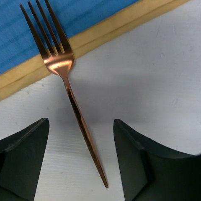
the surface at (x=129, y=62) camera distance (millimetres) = 152
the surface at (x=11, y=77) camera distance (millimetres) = 144
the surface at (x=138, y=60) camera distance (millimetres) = 152
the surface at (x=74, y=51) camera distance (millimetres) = 142
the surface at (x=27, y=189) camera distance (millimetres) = 95
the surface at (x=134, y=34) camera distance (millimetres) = 144
